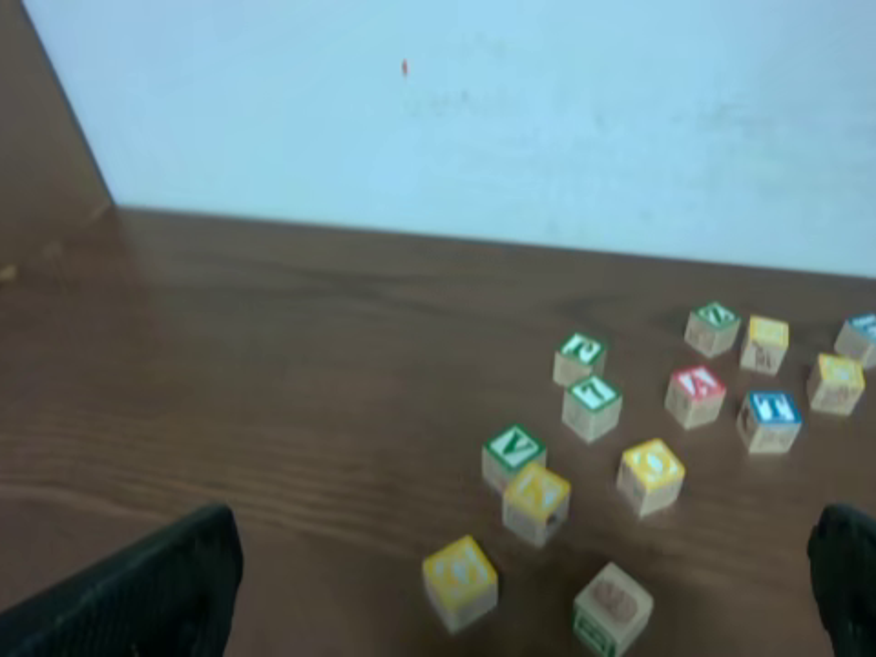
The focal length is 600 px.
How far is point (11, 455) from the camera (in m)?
0.393
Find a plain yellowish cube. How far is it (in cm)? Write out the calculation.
Pixel: (539, 490)
Opposite edges: (516, 534), (556, 475)
Apparent span = sqrt((556 - 516)^2 + (534 - 475)^2) = 71 px
Physical span ≈ 4.3 cm
Depth = focal length * physical span / apparent span = 600 * 4.3 / 71 = 36.3 cm
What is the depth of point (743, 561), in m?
0.350
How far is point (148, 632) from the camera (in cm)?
7.4
